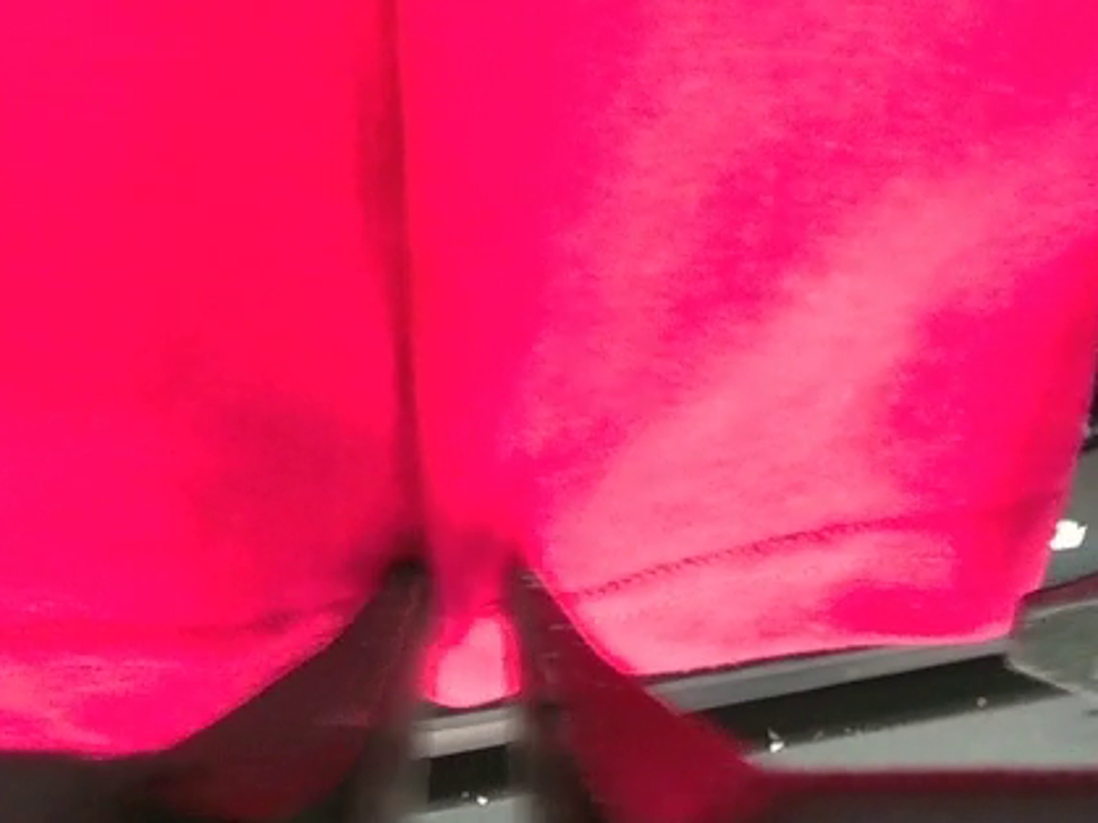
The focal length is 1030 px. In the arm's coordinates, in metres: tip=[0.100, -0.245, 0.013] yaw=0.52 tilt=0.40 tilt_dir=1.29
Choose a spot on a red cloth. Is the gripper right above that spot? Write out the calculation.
Red cloth: at (87, 174)
Where the gripper would land: (459, 598)
Offset right in the image ~ -0.039 m
Offset up in the image ~ 0.064 m
Image right, in the arm's axes = (cos(yaw), sin(yaw)) = (cos(0.52), sin(0.52)) = (0.868, 0.497)
Image up, in the arm's axes = (-sin(yaw), cos(yaw)) = (-0.497, 0.868)
Move = offset right * image right + offset up * image up = -0.039 * (0.868, 0.497) + 0.064 * (-0.497, 0.868) = (-0.066, 0.036) m
Target = tip + move = (0.100, -0.245) + (-0.066, 0.036) = (0.034, -0.209) m
Distance to move = sqrt((-0.066)**2 + 0.036**2) = 0.075 m
Lined up (within 0.02 m)? 0.075 >= 0.02, so no
